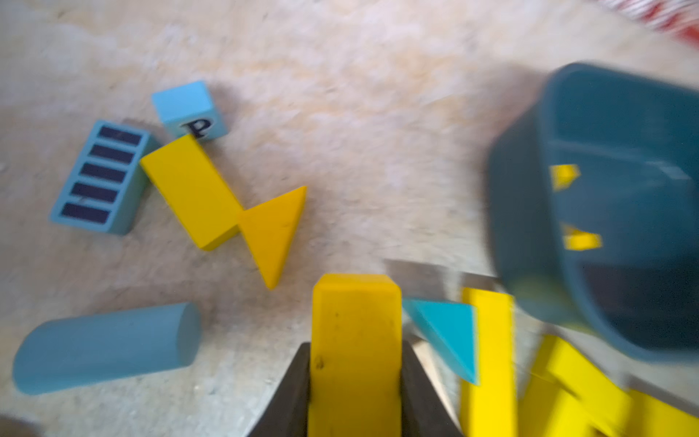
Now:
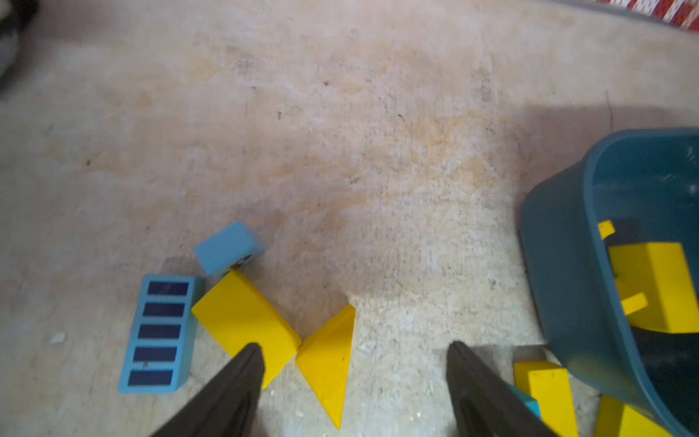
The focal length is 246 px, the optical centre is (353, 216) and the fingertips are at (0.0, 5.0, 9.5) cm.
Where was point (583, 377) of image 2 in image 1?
[527, 303]
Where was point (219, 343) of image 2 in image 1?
[163, 197]
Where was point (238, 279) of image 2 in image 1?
[193, 144]
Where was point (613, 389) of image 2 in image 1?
[553, 310]
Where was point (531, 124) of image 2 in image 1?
[511, 80]
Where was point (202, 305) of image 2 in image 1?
[152, 158]
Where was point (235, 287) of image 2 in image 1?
[188, 149]
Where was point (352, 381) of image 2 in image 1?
[296, 270]
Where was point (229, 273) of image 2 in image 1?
[185, 136]
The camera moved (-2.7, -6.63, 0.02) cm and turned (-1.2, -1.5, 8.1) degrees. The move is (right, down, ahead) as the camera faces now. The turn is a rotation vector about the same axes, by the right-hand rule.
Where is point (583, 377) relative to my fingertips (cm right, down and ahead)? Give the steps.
Match in image 1: (527, 303)
Lens distortion: small
Corrected for the turn = (527, 303) rotated by (1.2, 1.5, -8.1) degrees = (546, 273)
Shift in y = 273 - 377 = -104 px
Pixels from centre = 273 - 216 = 57 px
Depth = (focal length · move down - pixels from centre · move ahead) / shift = (246 · (-6.63) - 57 · 0.02) / (-104) = (-1630.98 - 1.14) / (-104) = -1632.12 / (-104) = 15.7 cm
Right of the camera ≈ 14.7 cm
Down from the camera ≈ 9.7 cm
From the fingertips = (right, down, depth) - fingertips = (14.7, 9.7, 15.7) - (0.0, 5.0, 9.5) = (14.7, 4.7, 6.2) cm
Between the fingers? no
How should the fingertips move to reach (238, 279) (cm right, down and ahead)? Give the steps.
Match in image 1: (193, 144)
Lens distortion: small
Corrected for the turn = (193, 144) rotated by (1.2, 1.5, -8.1) degrees = (192, 162)
Shift in y = 162 - 279 = -117 px
Pixels from centre = 162 - 216 = -54 px
Depth = (focal length · move down - pixels from centre · move ahead) / shift = (246 · (-6.63) - (-54) · 0.02) / (-117) = (-1630.98 - (-1.08)) / (-117) = -1629.9 / (-117) = 13.9 cm
Right of the camera ≈ -6.5 cm
Down from the camera ≈ 3.3 cm
From the fingertips = (right, down, depth) - fingertips = (-6.5, 3.3, 13.9) - (0.0, 5.0, 9.5) = (-6.5, -1.7, 4.4) cm
Between the fingers? no
